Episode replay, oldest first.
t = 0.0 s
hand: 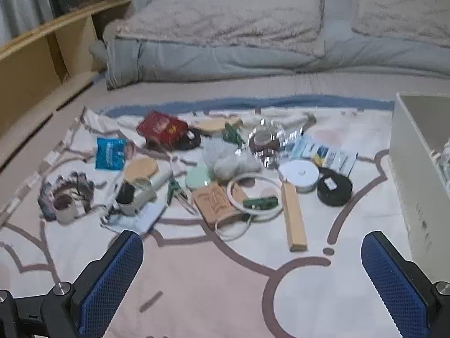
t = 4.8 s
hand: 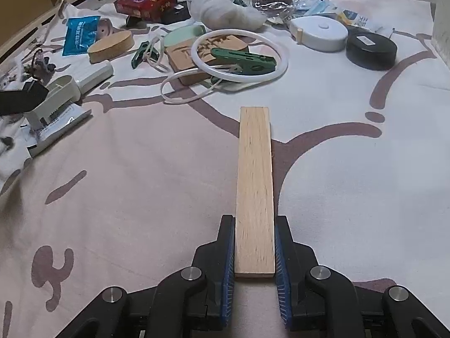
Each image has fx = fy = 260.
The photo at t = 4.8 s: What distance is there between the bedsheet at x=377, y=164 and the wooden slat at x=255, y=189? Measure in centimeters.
7

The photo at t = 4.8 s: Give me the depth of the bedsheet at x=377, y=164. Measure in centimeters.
13

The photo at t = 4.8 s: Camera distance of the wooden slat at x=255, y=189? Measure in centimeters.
12

